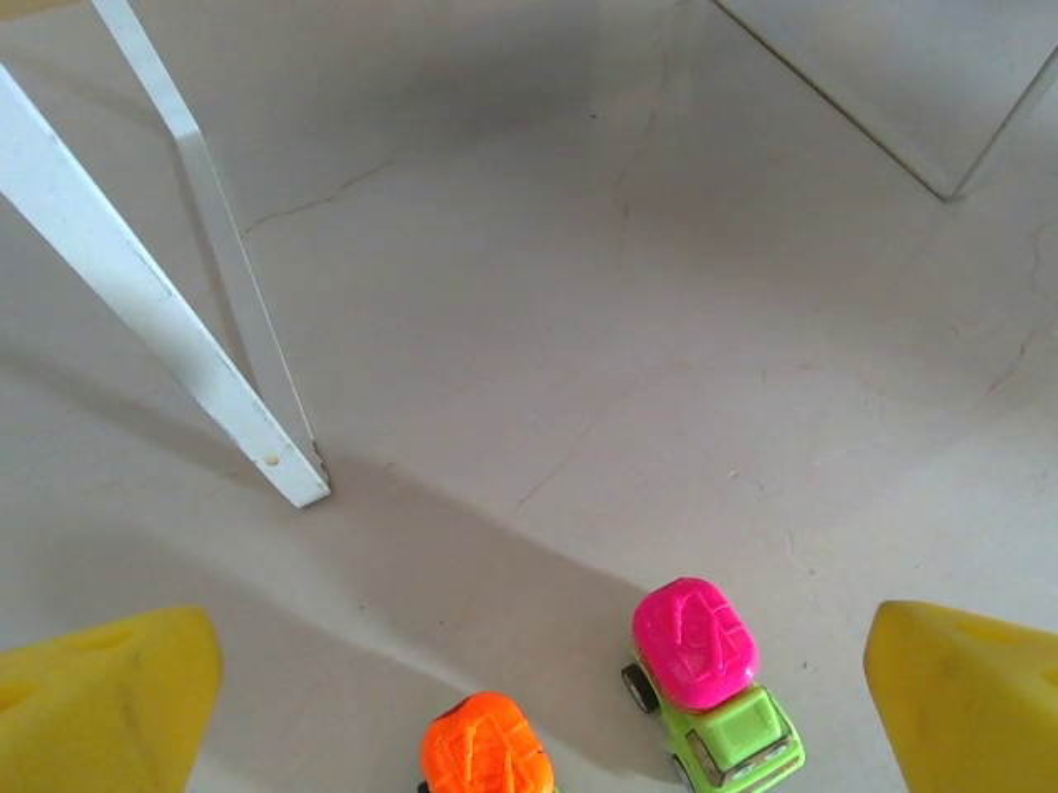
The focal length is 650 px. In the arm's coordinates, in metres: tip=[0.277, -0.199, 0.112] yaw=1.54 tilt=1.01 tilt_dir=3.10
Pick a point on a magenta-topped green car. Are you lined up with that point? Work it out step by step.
Magenta-topped green car: at (701, 653)
Where the gripper would land if it went straight down: (540, 715)
Offset right in the picture ≈ 0.038 m
Offset up in the picture ≈ 0.010 m
Picture right, in the arm's axes = (cos(yaw), sin(yaw)) = (cos(1.54), sin(1.54)) = (0.031, 1.000)
Picture up, in the arm's axes = (-sin(yaw), cos(yaw)) = (-1.000, 0.031)
Move = offset right * picture right + offset up * picture up = 0.038 * (0.031, 1.000) + 0.010 * (-1.000, 0.031) = (-0.009, 0.038) m
Goal = tip + move = (0.277, -0.199) + (-0.009, 0.038) = (0.268, -0.161) m
Length of the move = sqrt((-0.009)^2 + 0.038^2) = 0.039 m
Lined up (within 0.02 m)? 0.039 >= 0.02, so no
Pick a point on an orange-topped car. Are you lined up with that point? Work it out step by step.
Orange-topped car: at (483, 752)
Where the gripper would land if it went straight down: (540, 715)
Offset right in the picture ≈ -0.013 m
Offset up in the picture ≈ -0.010 m
Picture right, in the arm's axes = (cos(yaw), sin(yaw)) = (cos(1.54), sin(1.54)) = (0.031, 1.000)
Picture up, in the arm's axes = (-sin(yaw), cos(yaw)) = (-1.000, 0.031)
Move = offset right * picture right + offset up * picture up = -0.013 * (0.031, 1.000) + (-0.010) * (-1.000, 0.031) = (0.010, -0.013) m
Goal = tip + move = (0.277, -0.199) + (0.010, -0.013) = (0.287, -0.212) m
Length of the move = sqrt(0.010^2 + (-0.013)^2) = 0.016 m
Lined up (within 0.02 m)? 0.016 < 0.02, so yes
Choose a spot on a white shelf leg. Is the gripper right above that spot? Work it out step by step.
White shelf leg: at (149, 314)
Where the gripper would land if it went straight down: (540, 715)
Offset right in the picture ≈ -0.075 m
Offset up in the picture ≈ 0.061 m
Picture right, in the arm's axes = (cos(yaw), sin(yaw)) = (cos(1.54), sin(1.54)) = (0.031, 1.000)
Picture up, in the arm's axes = (-sin(yaw), cos(yaw)) = (-1.000, 0.031)
Move = offset right * picture right + offset up * picture up = -0.075 * (0.031, 1.000) + 0.061 * (-1.000, 0.031) = (-0.063, -0.073) m
Goal = tip + move = (0.277, -0.199) + (-0.063, -0.073) = (0.214, -0.272) m
Length of the move = sqrt((-0.063)^2 + (-0.073)^2) = 0.096 m
Lined up (within 0.02 m)? 0.096 >= 0.02, so no
